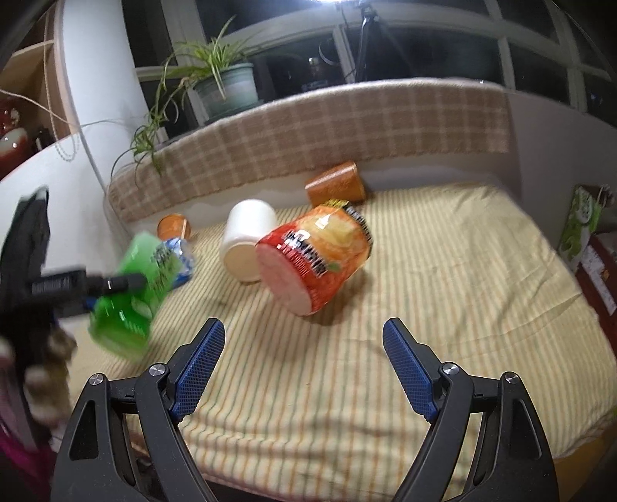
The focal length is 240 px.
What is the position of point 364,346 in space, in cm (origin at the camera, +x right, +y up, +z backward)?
(5.0, -7.6, -18.3)

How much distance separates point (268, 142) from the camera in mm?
362

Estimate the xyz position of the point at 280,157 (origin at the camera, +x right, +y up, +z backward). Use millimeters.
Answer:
(-40, 167, -377)

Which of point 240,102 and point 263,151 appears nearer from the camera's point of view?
point 263,151

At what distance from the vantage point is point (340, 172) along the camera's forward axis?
0.340 meters

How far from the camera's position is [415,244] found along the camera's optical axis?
263 mm

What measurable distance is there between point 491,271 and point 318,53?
43.12 inches

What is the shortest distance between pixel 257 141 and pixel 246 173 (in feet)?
0.214

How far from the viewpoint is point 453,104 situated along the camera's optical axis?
26.6 centimetres

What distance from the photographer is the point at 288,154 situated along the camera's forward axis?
0.372 m

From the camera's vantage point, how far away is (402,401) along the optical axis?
0.137 metres

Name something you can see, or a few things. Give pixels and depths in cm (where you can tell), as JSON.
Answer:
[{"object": "striped bed cloth", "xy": [443, 290], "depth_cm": 20.0}, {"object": "red-orange cup", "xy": [319, 254], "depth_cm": 18.7}, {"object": "plaid cushion", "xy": [308, 128], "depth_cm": 34.0}, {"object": "potted plant", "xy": [223, 85]}, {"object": "orange cup", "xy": [173, 228], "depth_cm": 37.4}, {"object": "brown cup", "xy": [335, 185], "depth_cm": 34.3}]

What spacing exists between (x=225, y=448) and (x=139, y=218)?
0.577m

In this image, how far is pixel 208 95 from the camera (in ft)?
1.291

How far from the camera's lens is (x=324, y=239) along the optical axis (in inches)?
7.67

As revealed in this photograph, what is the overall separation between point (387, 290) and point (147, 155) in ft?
1.620

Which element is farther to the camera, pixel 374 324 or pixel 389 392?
pixel 374 324

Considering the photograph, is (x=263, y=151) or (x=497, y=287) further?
(x=263, y=151)
